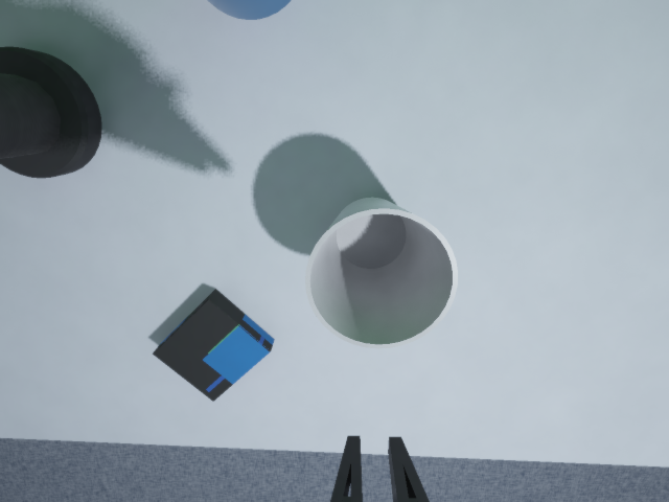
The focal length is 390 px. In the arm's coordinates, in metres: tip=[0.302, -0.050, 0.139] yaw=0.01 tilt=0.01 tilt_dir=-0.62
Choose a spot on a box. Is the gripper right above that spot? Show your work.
Box: at (214, 346)
Spot straight below the gripper: (357, 253)
Offset right in the image ≈ -0.123 m
Offset up in the image ≈ -0.081 m
Image right, in the arm's axes = (cos(yaw), sin(yaw)) = (cos(0.01), sin(0.01)) = (1.000, 0.010)
Image up, in the arm's axes = (-sin(yaw), cos(yaw)) = (-0.010, 1.000)
Move = offset right * image right + offset up * image up = -0.123 * (1.000, 0.010) + (-0.081) * (-0.010, 1.000) = (-0.122, -0.082) m
New position = tip + move = (0.302, -0.050) + (-0.122, -0.082) = (0.180, -0.132) m
Distance to move = sqrt((-0.122)^2 + (-0.082)^2) = 0.147 m
Lined up (within 0.02 m)? 0.147 >= 0.02, so no
